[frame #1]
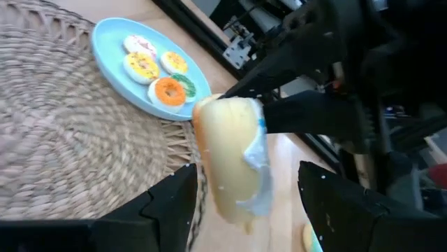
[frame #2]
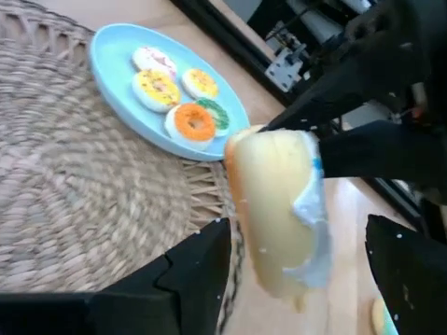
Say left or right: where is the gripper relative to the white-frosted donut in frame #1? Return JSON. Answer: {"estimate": "right"}
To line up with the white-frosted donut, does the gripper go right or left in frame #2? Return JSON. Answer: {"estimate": "left"}
